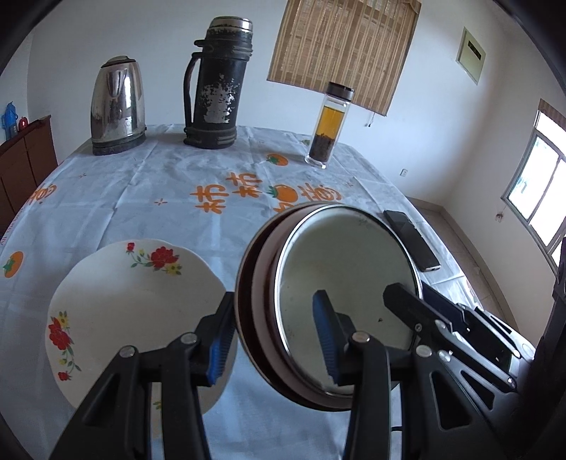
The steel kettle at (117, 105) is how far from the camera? 323 millimetres
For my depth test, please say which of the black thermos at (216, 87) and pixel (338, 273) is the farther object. the black thermos at (216, 87)
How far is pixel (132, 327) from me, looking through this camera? 153 millimetres
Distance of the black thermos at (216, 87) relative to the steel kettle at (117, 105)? 246 millimetres
